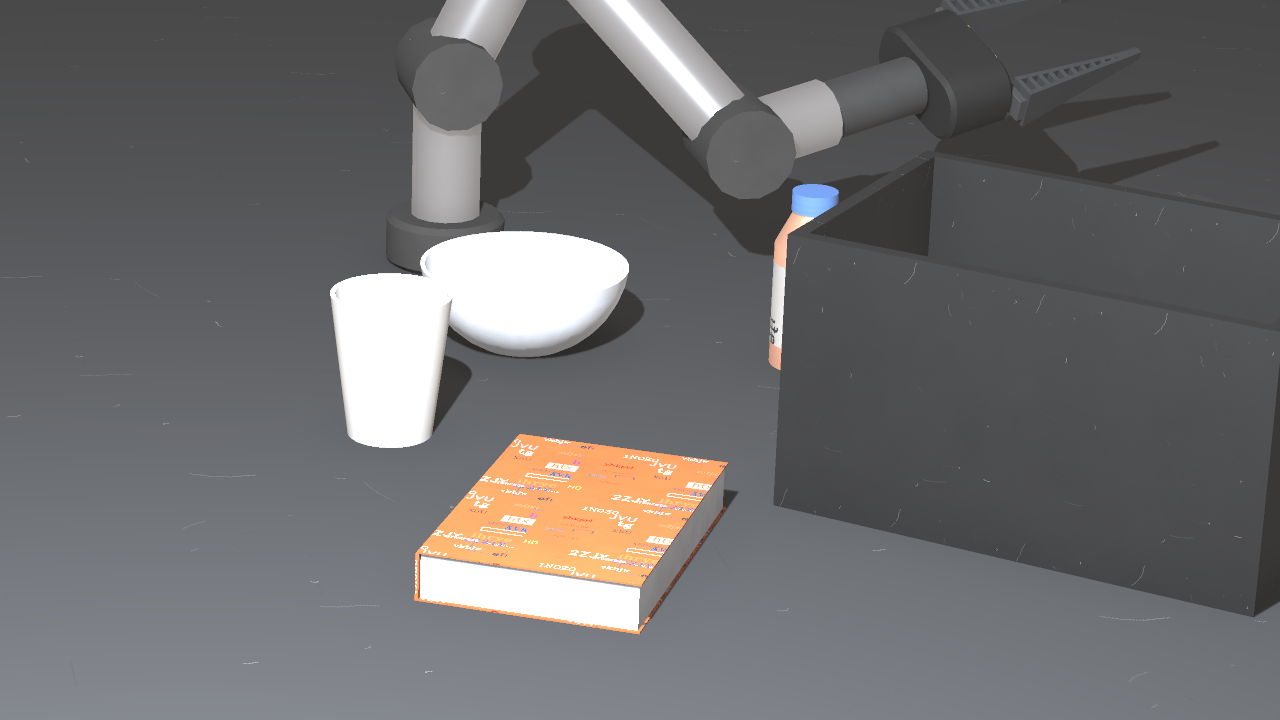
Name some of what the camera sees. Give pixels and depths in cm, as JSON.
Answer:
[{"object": "cup", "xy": [390, 355], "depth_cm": 223.6}]

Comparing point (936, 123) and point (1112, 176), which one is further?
point (1112, 176)

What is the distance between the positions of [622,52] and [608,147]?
0.358 metres

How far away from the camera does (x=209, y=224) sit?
2.657 metres

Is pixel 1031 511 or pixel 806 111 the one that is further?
pixel 806 111

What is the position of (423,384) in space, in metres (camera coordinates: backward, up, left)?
(-2.255, -0.015, 0.132)

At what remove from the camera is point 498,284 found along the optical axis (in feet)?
8.174

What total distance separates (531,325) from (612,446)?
5.37 inches

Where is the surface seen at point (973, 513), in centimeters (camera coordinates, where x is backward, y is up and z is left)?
(-213.9, -8.9, -19.3)

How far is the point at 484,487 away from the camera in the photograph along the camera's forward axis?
2134 millimetres

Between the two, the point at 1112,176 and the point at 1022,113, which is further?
the point at 1112,176

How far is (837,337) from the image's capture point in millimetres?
2147

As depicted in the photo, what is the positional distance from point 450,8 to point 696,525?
1.798ft

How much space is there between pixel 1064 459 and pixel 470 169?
615 millimetres

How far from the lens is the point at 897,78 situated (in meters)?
2.561

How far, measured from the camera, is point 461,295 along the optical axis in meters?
2.382

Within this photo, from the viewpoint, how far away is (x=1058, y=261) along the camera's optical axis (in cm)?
227.9

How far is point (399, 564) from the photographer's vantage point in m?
2.100
